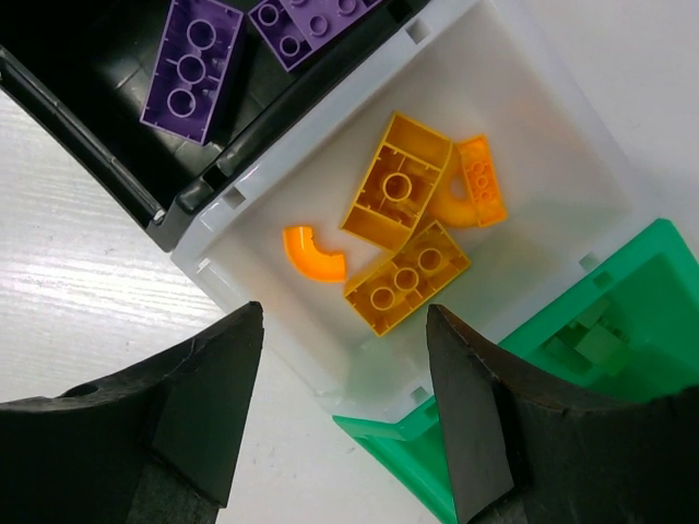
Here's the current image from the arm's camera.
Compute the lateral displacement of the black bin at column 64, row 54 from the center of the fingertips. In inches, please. Seen from the wrist camera, the black bin at column 64, row 54 is offset from the fingertips by 5.3 inches left.
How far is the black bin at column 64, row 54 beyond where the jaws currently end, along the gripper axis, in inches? The gripper's remaining advance to be level with the black bin at column 64, row 54 is 4.8 inches.
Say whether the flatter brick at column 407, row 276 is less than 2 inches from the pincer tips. No
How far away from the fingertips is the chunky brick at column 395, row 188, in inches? The Euclidean distance from the gripper fingertips to the chunky brick at column 395, row 188 is 3.0 inches.
